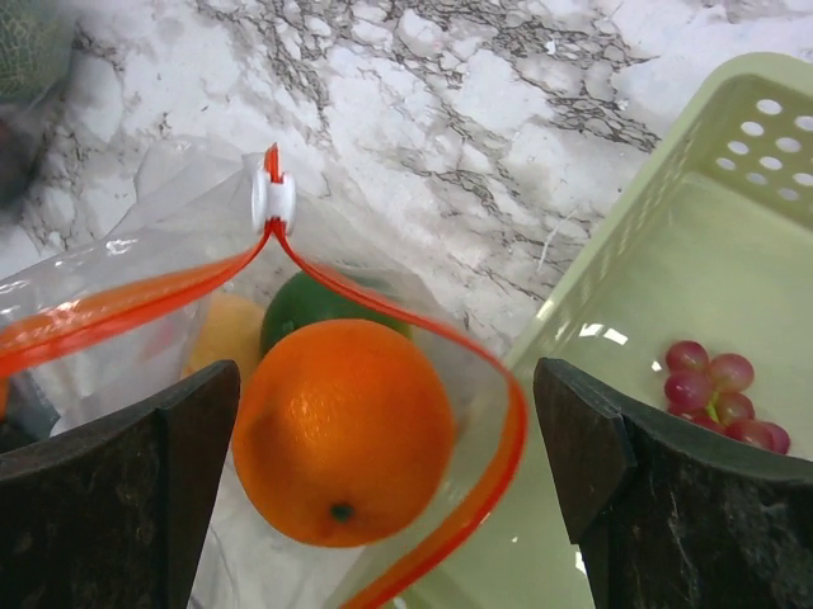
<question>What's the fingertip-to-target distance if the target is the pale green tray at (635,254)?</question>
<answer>171mm</answer>
